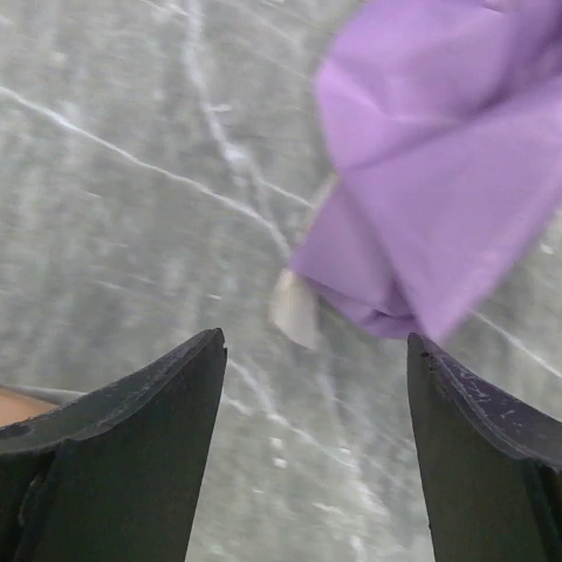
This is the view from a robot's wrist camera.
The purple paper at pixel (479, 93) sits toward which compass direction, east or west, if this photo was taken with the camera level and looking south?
West
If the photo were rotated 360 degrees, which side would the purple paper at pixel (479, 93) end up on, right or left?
Right
